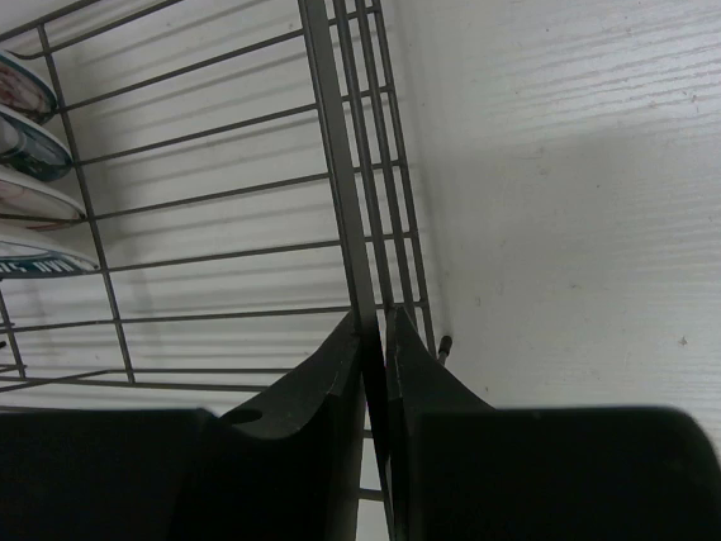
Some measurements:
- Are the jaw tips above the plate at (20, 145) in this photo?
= no
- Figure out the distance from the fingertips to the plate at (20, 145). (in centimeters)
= 20.3
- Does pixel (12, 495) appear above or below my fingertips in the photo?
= below
